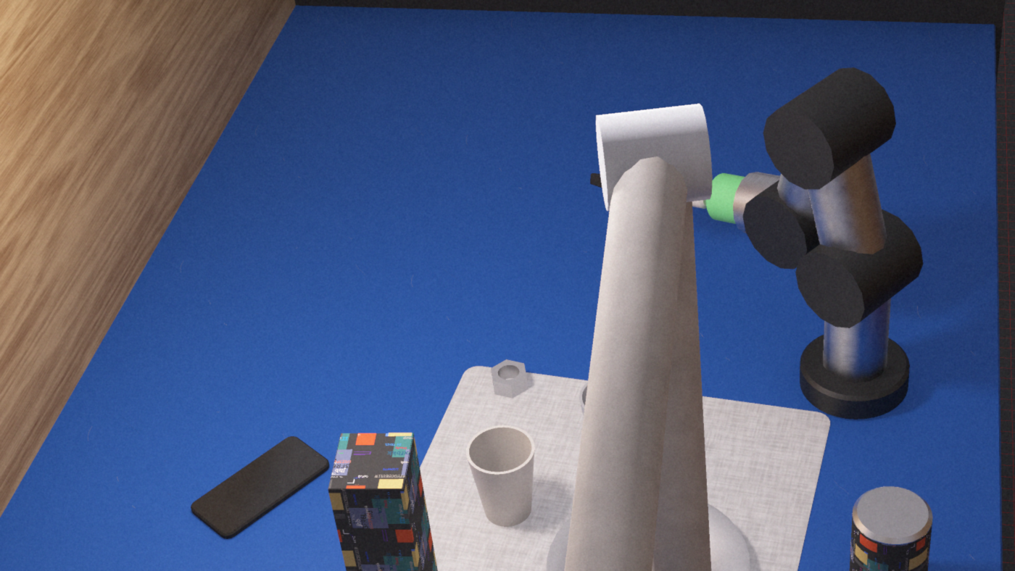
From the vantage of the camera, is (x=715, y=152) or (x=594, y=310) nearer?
(x=594, y=310)

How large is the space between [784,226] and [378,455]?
0.546 meters

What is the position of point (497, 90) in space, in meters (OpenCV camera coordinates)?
(-0.014, -0.277, 2.453)

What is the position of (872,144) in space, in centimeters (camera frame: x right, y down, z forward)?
(36.6, -14.1, 172.8)

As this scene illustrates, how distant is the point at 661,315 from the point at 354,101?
1.521 metres

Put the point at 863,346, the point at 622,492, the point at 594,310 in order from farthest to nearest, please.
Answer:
the point at 594,310 → the point at 863,346 → the point at 622,492

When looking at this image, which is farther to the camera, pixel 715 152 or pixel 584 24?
pixel 584 24

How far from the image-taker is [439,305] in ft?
6.870

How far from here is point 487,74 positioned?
2488 mm

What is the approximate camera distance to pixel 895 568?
1.619 meters

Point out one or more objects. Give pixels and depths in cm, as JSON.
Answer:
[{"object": "phone", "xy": [259, 487], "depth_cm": 187.0}]

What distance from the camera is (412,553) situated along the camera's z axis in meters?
1.598

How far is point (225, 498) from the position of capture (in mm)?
1862

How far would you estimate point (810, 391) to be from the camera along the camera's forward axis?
6.198ft

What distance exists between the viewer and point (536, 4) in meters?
2.604

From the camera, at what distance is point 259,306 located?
212.5 cm

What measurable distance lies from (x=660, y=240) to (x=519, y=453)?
0.801 m

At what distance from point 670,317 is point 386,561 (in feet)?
2.227
